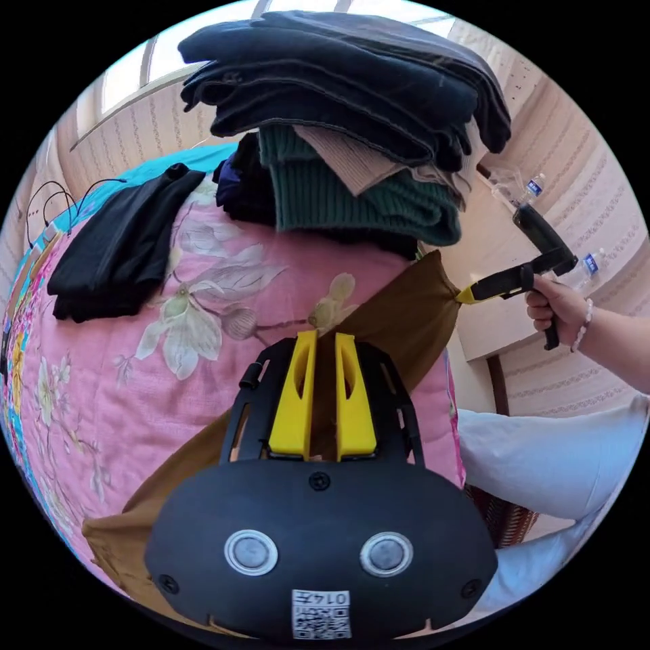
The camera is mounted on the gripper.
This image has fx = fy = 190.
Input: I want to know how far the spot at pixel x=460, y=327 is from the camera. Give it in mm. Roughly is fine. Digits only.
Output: 1167
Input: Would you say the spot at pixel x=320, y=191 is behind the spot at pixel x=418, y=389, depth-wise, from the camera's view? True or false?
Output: false
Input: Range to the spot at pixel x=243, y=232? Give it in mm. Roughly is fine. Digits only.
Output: 211
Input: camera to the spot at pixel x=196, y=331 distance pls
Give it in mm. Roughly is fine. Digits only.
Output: 156
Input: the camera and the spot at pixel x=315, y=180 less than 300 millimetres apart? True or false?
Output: true
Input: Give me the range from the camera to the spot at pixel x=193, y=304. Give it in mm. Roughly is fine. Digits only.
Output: 165
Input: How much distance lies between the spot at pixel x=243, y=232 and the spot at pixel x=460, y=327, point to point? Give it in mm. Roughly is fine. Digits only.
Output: 1414
